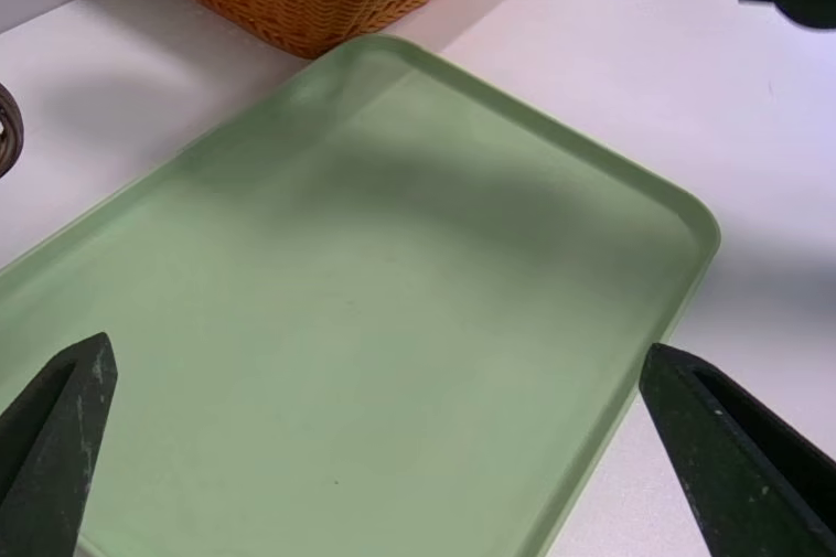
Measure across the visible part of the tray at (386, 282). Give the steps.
Physical size ≈ 27.1 cm
Edge pixels: (73, 223), (567, 507)
Size in pixels = √((567 - 73)² + (507 - 223)²) = 570 px
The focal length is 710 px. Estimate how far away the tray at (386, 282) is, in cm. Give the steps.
Distance = focal length × physical size / size in pixels = 710 × 27.1 / 570 = 33.8 cm
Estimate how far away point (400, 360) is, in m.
0.346
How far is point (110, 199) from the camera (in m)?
0.363
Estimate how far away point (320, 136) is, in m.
0.430
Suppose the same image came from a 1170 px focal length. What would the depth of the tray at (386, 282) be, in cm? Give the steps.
Distance = focal length × physical size / size in pixels = 1170 × 27.1 / 570 = 55.6 cm
